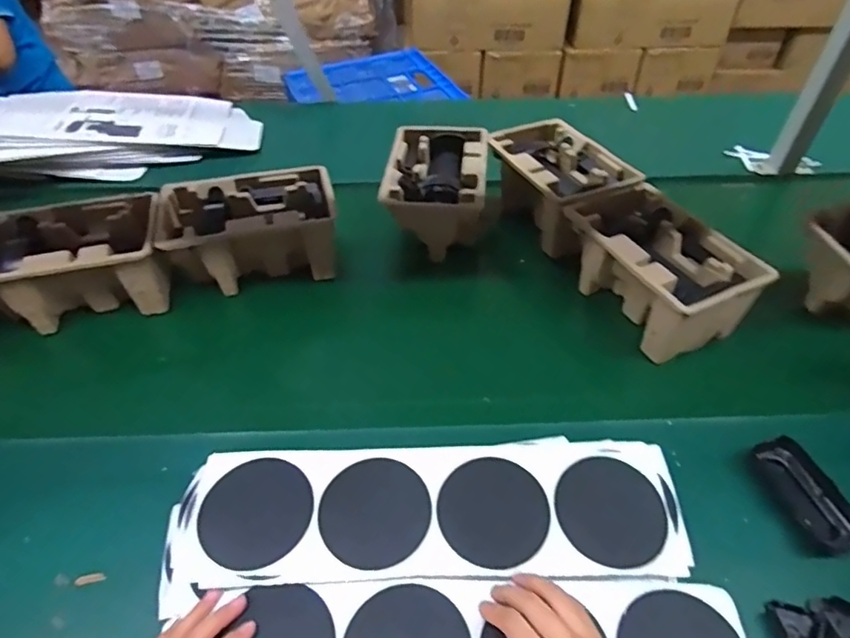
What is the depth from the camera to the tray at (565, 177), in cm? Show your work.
Opposite edges: (490, 135), (644, 179)
Physical size parallel to the image plane ≈ 24.7 cm
Size in the image = √((644 − 490)² + (179 − 135)²) = 160 px
Focal length ≈ 530 px
Distance = focal length × physical size ÷ size in the image = 530 × 24.7 ÷ 160 = 81.8 cm
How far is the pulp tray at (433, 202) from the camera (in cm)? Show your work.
Opposite edges: (434, 125), (435, 262)
Physical size parallel to the image plane ≈ 21.1 cm
Size in the image = √((435 − 434)² + (262 − 125)²) = 137 px
Distance = focal length × physical size ÷ size in the image = 530 × 21.1 ÷ 137 = 81.6 cm
